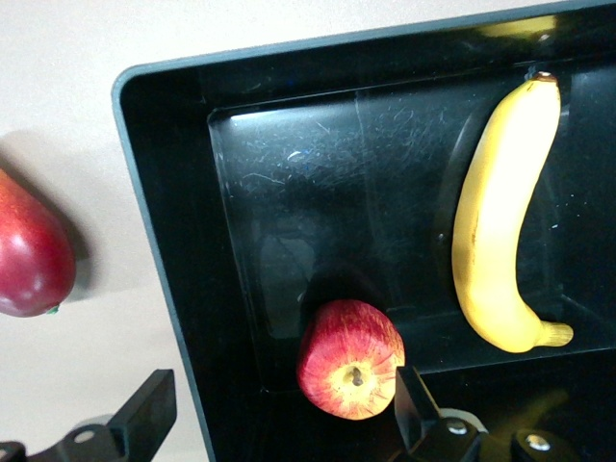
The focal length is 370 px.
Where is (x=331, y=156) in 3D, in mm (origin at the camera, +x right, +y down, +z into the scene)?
(14, -53, 252)

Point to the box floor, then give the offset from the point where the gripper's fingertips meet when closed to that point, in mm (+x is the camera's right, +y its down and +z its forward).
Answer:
(289,192), offset (-5, -91, 94)

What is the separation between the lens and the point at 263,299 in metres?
0.279

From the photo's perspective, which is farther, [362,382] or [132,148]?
[362,382]

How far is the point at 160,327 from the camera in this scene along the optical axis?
286 millimetres

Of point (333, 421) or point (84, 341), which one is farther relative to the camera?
point (84, 341)

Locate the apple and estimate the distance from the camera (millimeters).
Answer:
(348,357), 222 millimeters

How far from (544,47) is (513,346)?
191 mm

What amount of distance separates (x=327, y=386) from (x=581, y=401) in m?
0.181

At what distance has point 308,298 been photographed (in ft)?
0.918

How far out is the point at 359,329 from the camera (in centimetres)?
22.4

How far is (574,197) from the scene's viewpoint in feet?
0.862

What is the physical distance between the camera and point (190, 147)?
0.213 meters

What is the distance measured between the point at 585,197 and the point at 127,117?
0.293m

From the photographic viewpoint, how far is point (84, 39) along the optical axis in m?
0.232

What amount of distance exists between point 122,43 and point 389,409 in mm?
304

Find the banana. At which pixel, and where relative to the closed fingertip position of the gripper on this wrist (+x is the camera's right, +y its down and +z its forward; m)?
[505, 221], offset (0.130, -0.070, 0.065)

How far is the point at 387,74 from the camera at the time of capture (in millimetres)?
215

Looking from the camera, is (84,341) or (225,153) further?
(84,341)

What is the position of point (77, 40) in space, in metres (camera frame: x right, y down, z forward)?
(-0.146, -0.122, 0.232)
